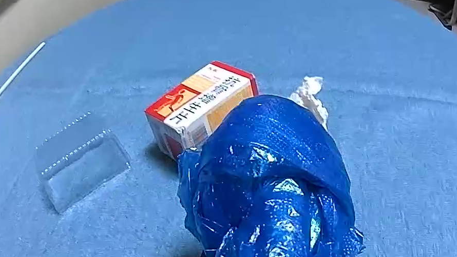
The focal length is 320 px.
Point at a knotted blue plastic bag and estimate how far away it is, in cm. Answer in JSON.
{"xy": [272, 233], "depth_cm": 8.7}
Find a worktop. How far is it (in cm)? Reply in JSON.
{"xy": [426, 156], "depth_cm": 24.5}
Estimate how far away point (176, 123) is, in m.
0.212
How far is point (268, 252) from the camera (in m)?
0.084
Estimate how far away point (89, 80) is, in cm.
35.2
